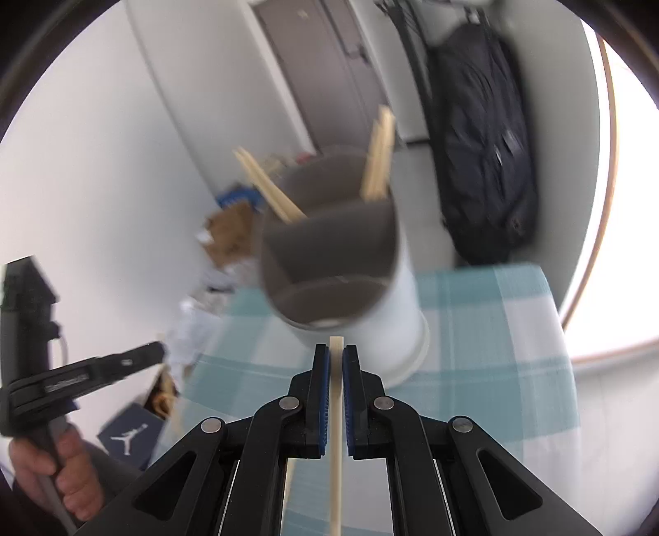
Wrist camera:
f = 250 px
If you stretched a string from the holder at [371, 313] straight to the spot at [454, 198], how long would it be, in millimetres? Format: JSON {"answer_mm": 346}
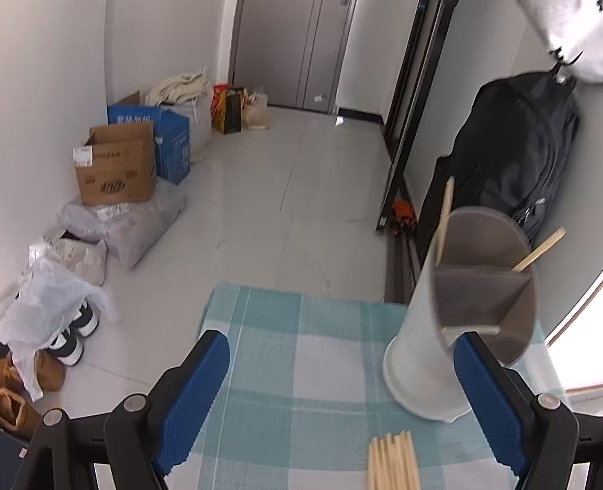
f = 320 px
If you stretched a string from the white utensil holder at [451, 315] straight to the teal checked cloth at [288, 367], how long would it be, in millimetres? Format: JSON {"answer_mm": 164}
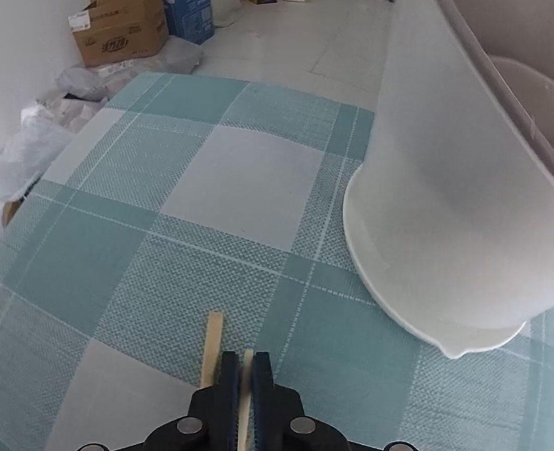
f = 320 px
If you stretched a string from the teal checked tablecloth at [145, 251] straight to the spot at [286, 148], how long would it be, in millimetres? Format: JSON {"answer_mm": 98}
